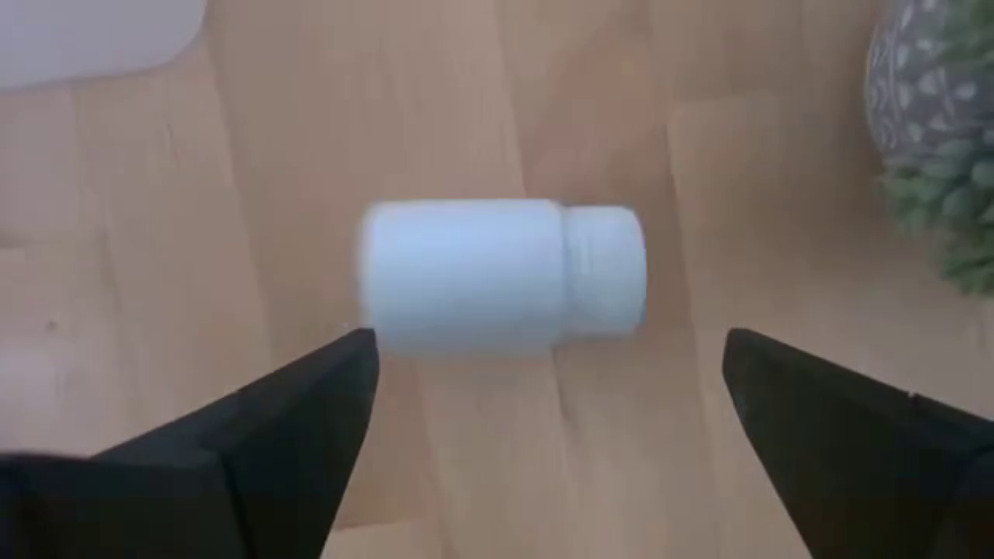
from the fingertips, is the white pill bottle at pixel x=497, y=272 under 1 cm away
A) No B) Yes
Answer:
A)
